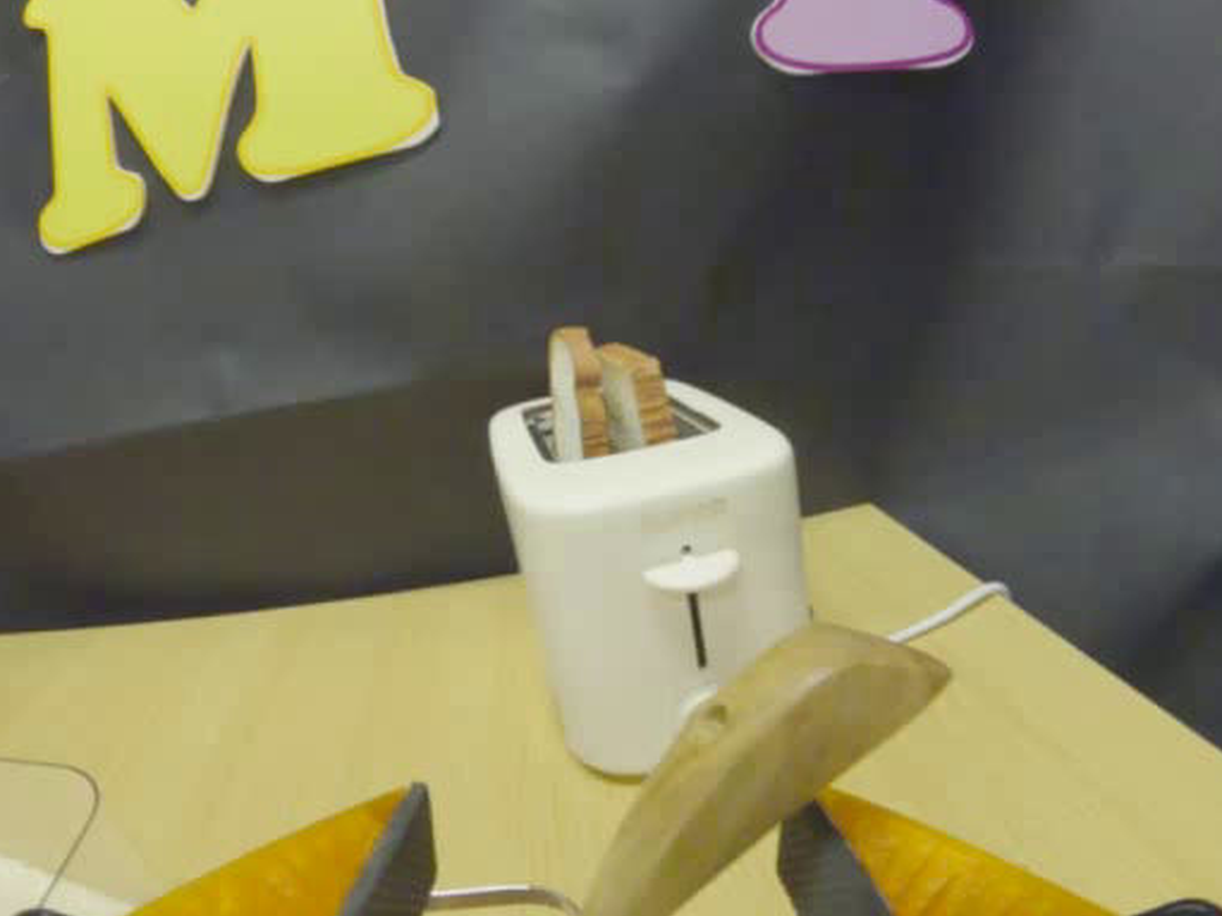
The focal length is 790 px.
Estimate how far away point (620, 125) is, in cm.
43.8
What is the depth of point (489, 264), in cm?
48.3
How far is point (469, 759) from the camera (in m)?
0.382
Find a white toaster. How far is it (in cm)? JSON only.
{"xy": [649, 558], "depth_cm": 30.9}
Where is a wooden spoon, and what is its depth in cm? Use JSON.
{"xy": [725, 773], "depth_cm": 10.8}
